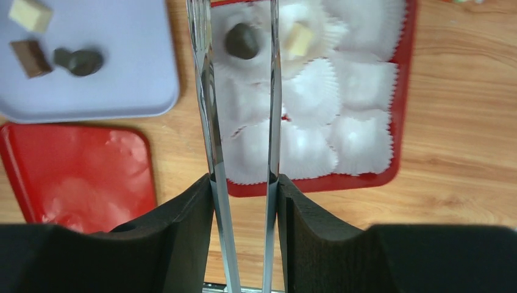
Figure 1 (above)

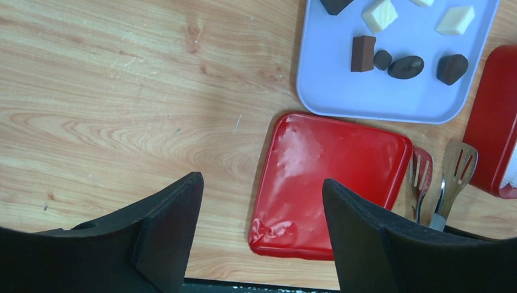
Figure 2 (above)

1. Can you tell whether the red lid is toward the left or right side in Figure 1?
Left.
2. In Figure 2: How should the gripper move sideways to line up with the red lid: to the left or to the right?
Right.
